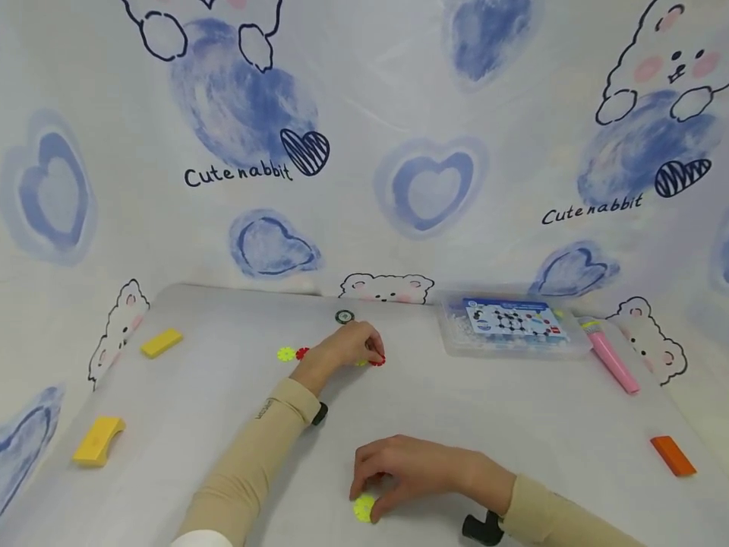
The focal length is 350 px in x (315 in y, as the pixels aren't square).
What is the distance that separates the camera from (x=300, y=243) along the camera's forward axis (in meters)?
0.662

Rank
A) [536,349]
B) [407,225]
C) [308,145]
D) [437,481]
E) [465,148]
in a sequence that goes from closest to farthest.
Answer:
1. [437,481]
2. [308,145]
3. [465,148]
4. [407,225]
5. [536,349]

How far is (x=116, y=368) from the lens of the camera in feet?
1.884

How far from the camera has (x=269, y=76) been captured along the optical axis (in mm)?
413

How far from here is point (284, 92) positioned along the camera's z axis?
0.414m

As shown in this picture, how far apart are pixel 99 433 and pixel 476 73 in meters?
0.724

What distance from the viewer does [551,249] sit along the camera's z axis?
0.684 metres

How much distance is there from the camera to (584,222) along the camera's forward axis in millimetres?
657

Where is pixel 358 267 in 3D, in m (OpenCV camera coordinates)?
(-0.011, -0.014, 0.678)

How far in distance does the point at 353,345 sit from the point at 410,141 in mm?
341

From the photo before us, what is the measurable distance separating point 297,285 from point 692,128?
0.738m

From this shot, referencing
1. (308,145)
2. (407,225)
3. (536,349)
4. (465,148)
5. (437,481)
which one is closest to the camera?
(437,481)

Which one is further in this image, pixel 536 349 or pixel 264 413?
pixel 536 349

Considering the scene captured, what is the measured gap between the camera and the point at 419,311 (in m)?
0.786

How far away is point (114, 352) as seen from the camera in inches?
22.81

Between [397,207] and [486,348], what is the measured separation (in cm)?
36.4

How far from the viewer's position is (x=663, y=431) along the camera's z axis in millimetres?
599

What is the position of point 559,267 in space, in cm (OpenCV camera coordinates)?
(40.2, -1.4, 72.3)

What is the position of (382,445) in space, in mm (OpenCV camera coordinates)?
(24, 253, 466)

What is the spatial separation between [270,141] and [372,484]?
55.2 cm

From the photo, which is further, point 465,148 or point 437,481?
point 465,148

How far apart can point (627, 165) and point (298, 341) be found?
2.171 feet
